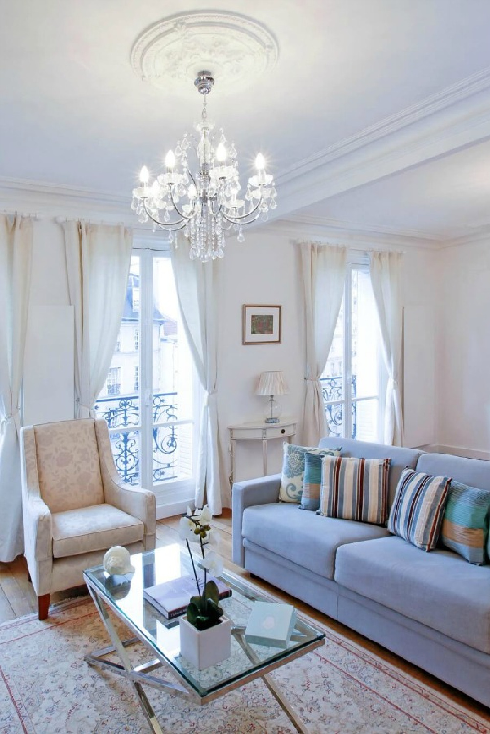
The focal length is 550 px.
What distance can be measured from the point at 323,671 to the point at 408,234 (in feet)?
15.4

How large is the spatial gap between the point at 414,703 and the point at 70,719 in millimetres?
1444

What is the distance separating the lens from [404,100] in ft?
8.80

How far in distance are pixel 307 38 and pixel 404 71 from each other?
0.53 m

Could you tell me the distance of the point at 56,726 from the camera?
2221 millimetres

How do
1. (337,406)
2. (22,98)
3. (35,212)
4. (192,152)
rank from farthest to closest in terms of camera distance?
(337,406) → (35,212) → (192,152) → (22,98)

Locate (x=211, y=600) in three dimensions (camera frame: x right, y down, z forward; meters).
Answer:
(-0.12, 0.86, 2.01)

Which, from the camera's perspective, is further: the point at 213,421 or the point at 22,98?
the point at 213,421

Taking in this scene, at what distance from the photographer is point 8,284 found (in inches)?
156

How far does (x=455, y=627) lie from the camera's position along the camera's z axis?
7.49 ft

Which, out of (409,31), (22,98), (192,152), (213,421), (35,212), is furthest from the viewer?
(213,421)

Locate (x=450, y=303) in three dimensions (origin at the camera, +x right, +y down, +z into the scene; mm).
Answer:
(2466, -767, 6586)

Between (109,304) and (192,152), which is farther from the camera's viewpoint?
(109,304)

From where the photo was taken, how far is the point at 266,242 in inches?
208

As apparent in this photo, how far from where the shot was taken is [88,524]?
128 inches

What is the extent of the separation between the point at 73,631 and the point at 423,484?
2.05 metres

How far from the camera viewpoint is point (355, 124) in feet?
9.71

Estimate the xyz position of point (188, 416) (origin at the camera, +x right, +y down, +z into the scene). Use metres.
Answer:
(-0.52, 0.46, 5.06)

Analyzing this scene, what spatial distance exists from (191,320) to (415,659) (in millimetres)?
3172

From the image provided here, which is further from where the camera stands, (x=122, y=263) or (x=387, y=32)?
(x=122, y=263)

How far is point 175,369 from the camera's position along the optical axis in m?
4.96

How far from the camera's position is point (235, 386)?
512 cm

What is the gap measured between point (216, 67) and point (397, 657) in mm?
2827
